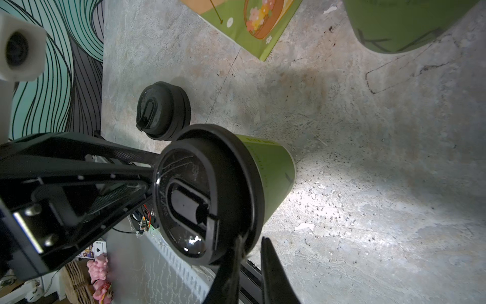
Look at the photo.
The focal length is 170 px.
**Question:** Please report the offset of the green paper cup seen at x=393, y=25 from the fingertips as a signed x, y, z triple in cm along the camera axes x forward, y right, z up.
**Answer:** [-0.4, 7.8, 11.3]

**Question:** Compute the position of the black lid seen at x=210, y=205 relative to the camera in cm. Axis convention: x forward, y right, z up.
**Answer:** [8.8, -1.9, -2.7]

